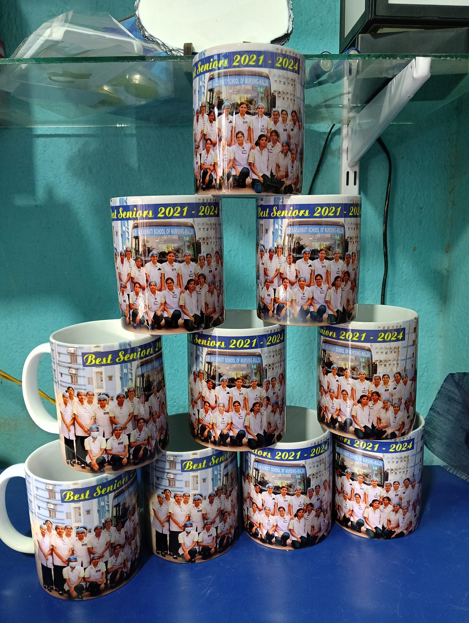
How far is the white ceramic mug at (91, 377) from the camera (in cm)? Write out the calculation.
Endpoints: (93, 320), (92, 472)
True span ≈ 11.8 cm
Span in the image = √((93 − 92)² + (472 − 320)²) = 152 px
Focal length ≈ 470 px
Distance from the camera = focal length × true span ÷ span in the image = 470 × 11.8 ÷ 152 = 36.5 cm
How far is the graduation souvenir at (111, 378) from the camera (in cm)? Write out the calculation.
Endpoints: (93, 321), (93, 472)
True span ≈ 11.8 cm
Span in the image = 472 − 321 = 151 px
Distance from the camera = focal length × true span ÷ span in the image = 470 × 11.8 ÷ 151 = 36.7 cm
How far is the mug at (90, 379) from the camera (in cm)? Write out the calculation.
Endpoints: (93, 320), (93, 472)
True span ≈ 11.8 cm
Span in the image = 472 − 320 = 152 px
Distance from the camera = focal length × true span ÷ span in the image = 470 × 11.8 ÷ 152 = 36.5 cm
